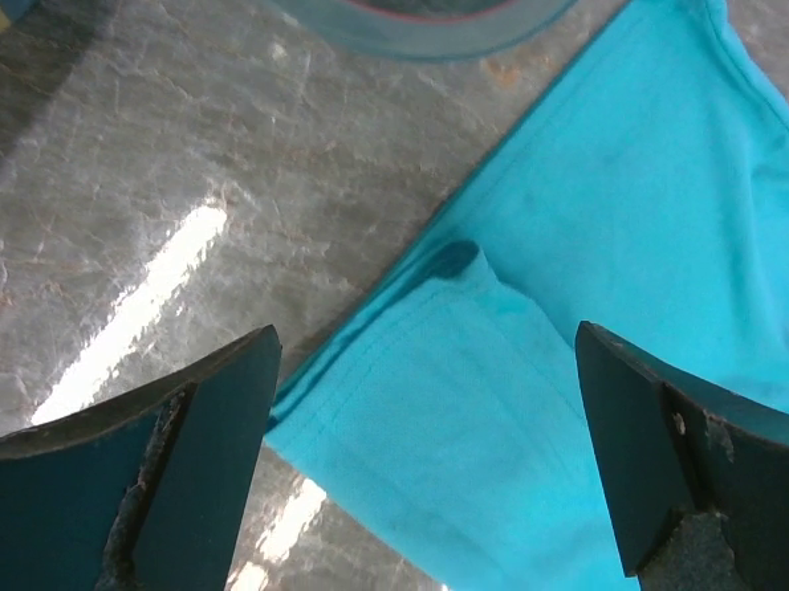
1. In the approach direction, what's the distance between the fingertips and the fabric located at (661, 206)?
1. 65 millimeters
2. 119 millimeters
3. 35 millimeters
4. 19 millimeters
2.
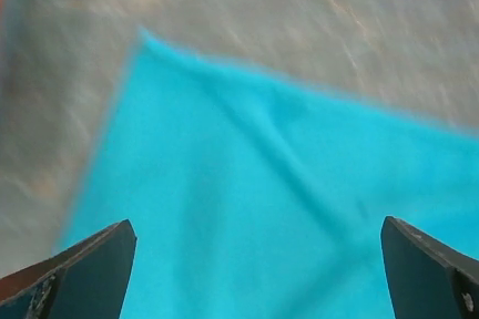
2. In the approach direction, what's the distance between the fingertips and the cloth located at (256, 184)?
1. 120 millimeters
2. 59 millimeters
1.
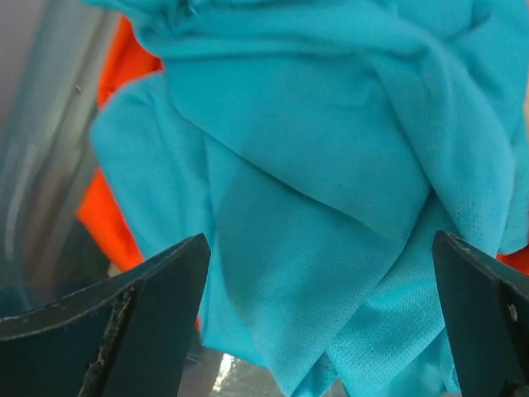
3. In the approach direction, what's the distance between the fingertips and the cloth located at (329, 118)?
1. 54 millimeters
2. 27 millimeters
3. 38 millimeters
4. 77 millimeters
3.
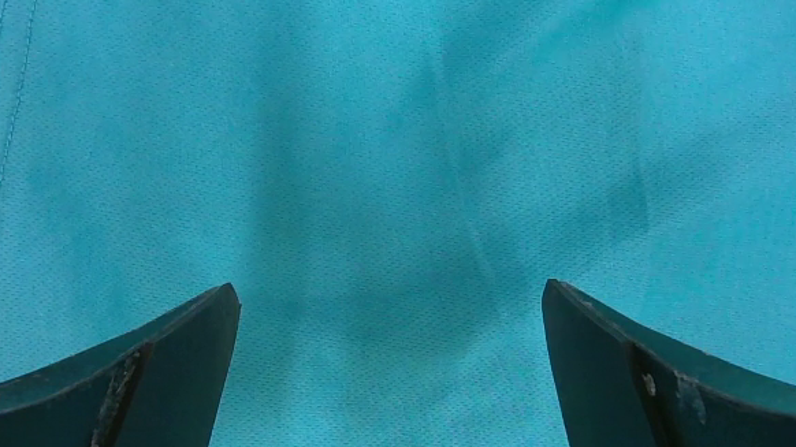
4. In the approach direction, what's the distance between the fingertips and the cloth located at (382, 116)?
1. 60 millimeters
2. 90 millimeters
1.
